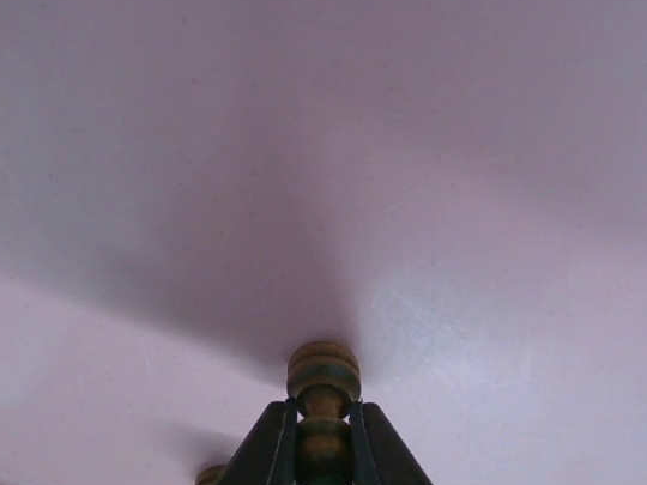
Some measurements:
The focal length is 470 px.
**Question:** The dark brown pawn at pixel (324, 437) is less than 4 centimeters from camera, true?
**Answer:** No

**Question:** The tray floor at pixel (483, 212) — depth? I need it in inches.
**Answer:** 3.4 inches from the camera.

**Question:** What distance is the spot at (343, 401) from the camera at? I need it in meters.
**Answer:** 0.093 meters or so.

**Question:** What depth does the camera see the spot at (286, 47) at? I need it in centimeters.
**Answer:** Roughly 7.3 centimeters.

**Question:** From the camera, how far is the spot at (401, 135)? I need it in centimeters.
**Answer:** Around 8.0 centimeters.

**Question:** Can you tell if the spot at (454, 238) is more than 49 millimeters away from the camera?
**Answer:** Yes

